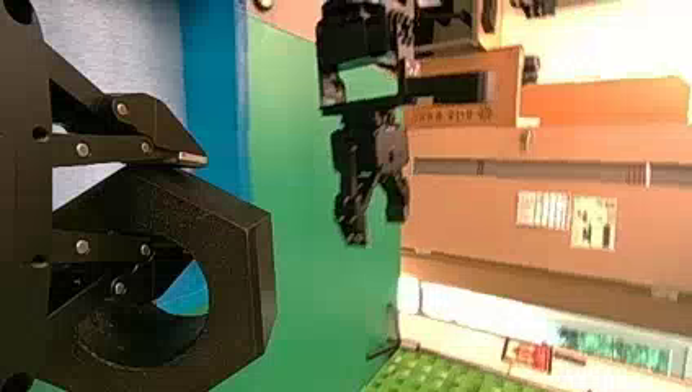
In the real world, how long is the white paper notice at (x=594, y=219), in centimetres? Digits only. 29.1
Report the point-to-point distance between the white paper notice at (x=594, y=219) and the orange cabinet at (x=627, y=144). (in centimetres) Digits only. 44.8
